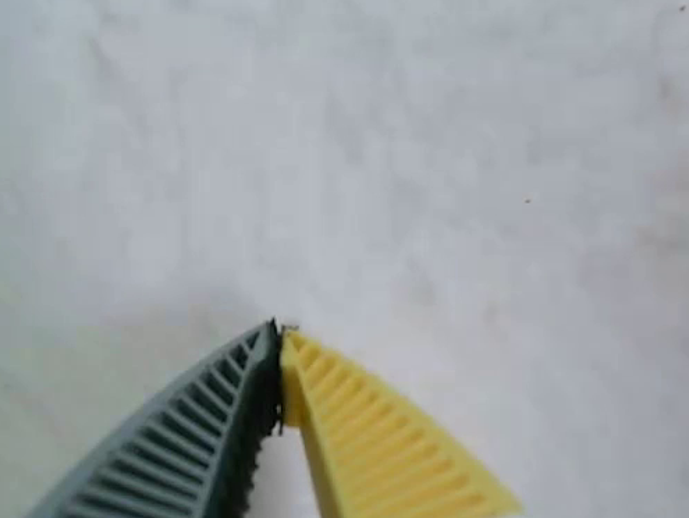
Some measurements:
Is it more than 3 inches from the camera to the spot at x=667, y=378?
Yep.
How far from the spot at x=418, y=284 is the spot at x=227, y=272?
Around 1.7 inches, point to point.
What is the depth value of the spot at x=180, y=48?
It's about 5.8 inches away.
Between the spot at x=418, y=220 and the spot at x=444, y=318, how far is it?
roughly 0.9 inches
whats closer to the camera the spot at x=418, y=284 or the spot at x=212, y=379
The spot at x=212, y=379, it seems.
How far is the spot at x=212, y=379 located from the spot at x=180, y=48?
The distance is about 3.2 inches.
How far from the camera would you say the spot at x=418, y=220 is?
5.5 inches, roughly.
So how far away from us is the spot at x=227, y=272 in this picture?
Depth: 5.5 inches.
